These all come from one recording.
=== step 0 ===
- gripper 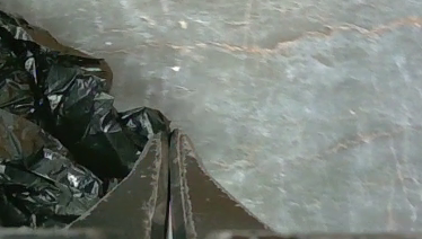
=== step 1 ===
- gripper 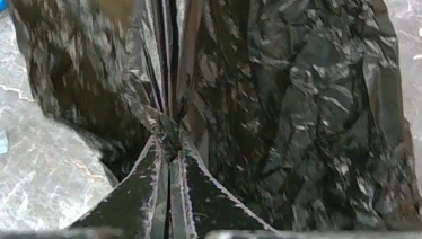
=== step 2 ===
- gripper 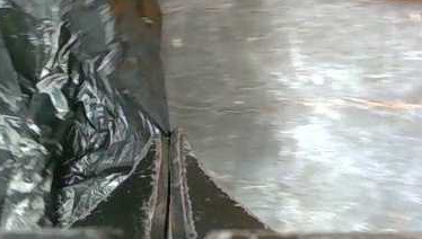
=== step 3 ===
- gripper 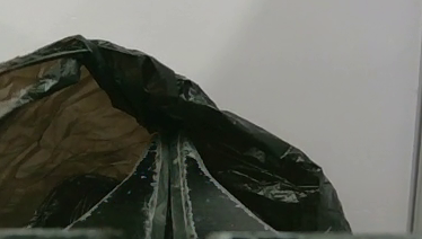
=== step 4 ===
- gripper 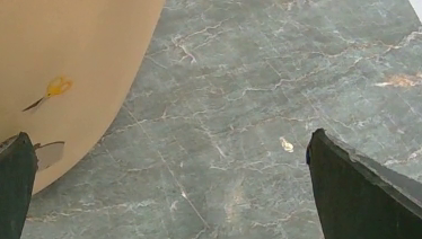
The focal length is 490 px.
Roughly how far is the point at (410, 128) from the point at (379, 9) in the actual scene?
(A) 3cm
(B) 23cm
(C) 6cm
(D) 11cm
(D)
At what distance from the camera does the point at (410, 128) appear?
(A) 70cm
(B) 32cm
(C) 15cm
(B)
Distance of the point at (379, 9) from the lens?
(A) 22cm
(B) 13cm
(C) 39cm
(C)
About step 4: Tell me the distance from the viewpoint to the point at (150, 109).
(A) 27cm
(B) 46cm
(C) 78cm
(A)
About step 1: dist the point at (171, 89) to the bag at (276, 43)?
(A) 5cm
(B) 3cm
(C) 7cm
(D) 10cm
(C)
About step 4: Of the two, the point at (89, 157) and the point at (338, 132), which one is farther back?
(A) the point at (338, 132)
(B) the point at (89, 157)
(A)
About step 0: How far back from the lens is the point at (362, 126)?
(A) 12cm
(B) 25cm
(B)
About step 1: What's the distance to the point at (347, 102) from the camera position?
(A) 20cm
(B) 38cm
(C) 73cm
(A)
